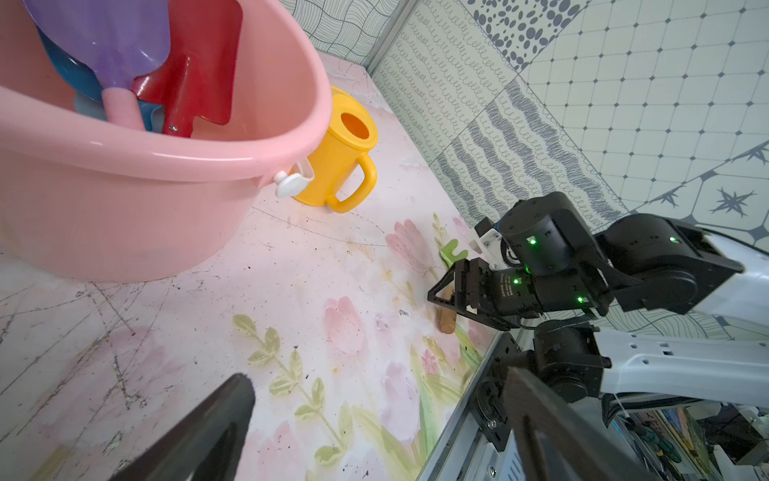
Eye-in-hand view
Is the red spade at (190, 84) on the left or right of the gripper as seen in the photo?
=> Left.
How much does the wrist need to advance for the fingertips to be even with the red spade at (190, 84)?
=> 18.1 cm.
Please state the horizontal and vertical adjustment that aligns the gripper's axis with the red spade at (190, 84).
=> Left by 15.1 cm; up by 9.1 cm.
